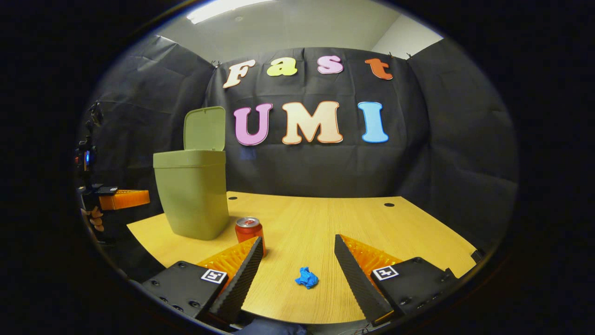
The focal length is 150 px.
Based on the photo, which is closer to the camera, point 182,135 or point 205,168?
point 205,168

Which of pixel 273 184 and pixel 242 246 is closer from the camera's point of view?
pixel 242 246

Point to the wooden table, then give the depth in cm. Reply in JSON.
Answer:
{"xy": [325, 223], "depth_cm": 51.5}

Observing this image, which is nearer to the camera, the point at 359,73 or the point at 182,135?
the point at 359,73

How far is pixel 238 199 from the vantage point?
84.0 centimetres

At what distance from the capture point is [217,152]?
1.280 ft

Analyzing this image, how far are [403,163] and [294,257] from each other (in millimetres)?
849

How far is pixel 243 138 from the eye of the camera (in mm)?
956

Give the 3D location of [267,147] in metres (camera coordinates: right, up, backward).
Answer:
(-0.170, 0.248, -0.926)

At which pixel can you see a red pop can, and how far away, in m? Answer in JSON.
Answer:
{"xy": [248, 230], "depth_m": 0.272}

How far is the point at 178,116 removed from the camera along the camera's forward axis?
79.9 centimetres

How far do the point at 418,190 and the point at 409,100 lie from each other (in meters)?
0.68

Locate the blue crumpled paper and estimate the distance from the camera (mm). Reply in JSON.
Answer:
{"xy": [306, 278], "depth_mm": 226}

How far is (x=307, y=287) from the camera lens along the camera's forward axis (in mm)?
210

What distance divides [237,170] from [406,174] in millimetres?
1108

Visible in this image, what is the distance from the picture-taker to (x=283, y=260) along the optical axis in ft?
1.00

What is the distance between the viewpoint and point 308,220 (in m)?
0.55

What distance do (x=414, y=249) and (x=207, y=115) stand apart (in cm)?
79.1

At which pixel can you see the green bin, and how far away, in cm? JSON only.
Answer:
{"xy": [191, 195], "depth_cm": 32.3}

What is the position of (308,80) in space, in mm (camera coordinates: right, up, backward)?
(94, 767, -814)

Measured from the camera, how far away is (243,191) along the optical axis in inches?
40.07
